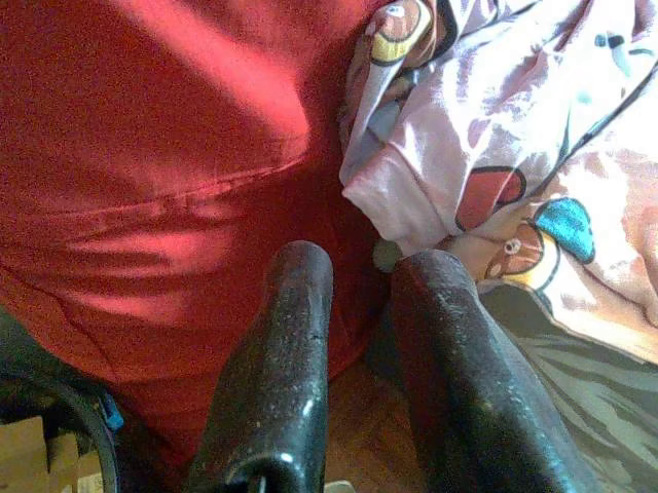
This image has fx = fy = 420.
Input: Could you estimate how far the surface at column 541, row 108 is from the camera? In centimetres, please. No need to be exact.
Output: About 30 cm from the camera.
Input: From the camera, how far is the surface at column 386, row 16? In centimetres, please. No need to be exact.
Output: The depth is 26 cm.
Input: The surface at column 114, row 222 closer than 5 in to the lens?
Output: no
